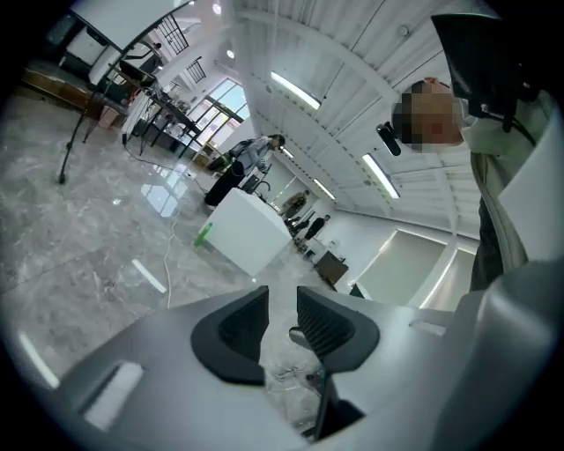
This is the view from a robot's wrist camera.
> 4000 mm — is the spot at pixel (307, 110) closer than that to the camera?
yes
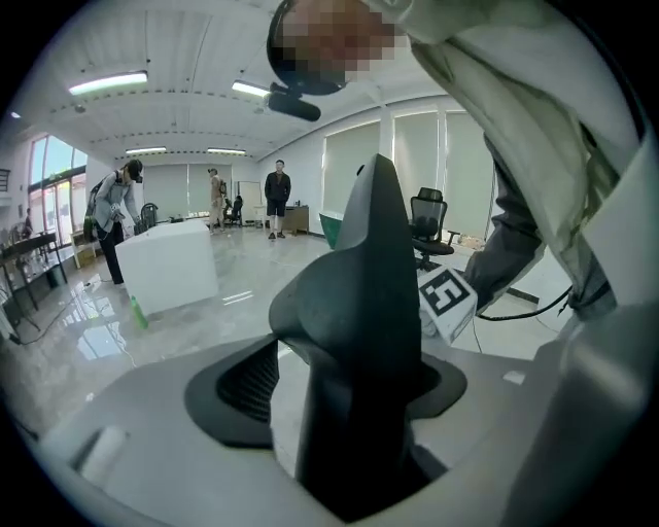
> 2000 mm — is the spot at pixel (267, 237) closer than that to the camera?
no
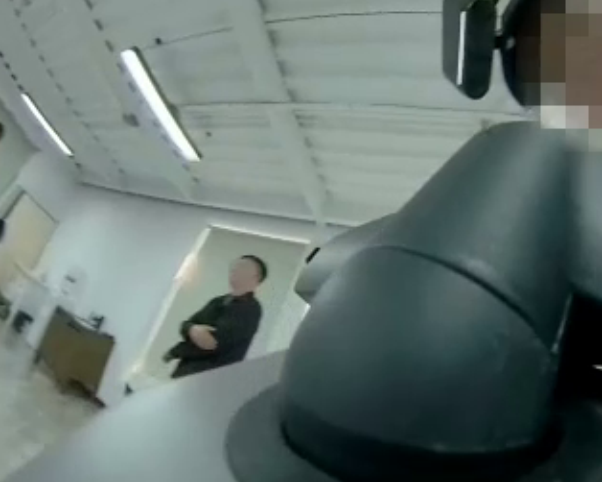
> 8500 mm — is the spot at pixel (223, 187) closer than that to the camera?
yes
